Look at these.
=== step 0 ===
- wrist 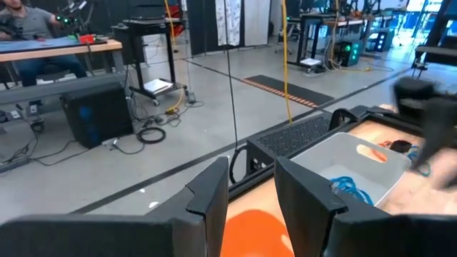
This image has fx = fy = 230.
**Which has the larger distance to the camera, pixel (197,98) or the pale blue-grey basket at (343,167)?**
pixel (197,98)

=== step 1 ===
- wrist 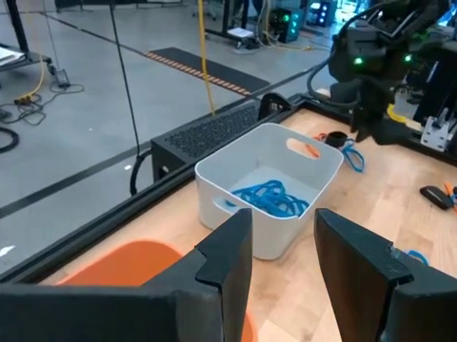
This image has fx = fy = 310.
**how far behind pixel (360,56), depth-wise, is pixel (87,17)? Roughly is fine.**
4.2 m

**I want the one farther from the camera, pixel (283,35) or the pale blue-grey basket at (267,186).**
pixel (283,35)

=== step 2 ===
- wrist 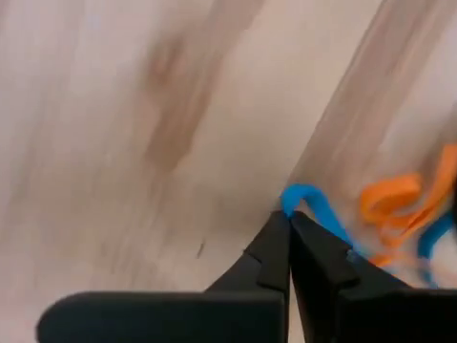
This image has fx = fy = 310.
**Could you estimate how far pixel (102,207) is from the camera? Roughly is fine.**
0.1 m

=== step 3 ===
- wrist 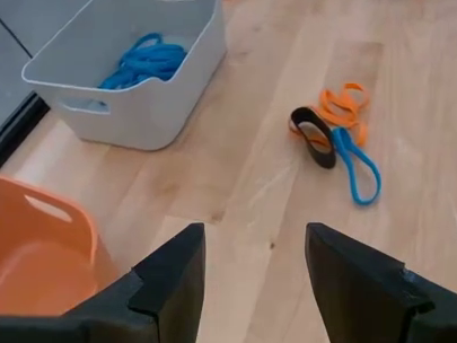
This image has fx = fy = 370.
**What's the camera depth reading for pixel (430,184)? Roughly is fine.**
0.3 m

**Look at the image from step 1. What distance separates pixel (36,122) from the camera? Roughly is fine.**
2.2 m

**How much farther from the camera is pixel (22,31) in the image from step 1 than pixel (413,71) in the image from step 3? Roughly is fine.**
2.5 m

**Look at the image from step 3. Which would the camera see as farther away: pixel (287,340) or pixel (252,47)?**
pixel (252,47)

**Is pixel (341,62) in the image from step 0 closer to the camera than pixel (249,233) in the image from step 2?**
no

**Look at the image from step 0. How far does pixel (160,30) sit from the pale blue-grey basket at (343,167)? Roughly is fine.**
2.9 m

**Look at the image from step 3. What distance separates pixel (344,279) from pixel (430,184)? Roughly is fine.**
0.2 m

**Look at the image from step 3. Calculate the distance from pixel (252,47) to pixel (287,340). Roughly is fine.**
0.3 m

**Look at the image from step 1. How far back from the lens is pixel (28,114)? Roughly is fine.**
2.3 m

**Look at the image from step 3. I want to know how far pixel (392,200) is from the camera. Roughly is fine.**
0.3 m

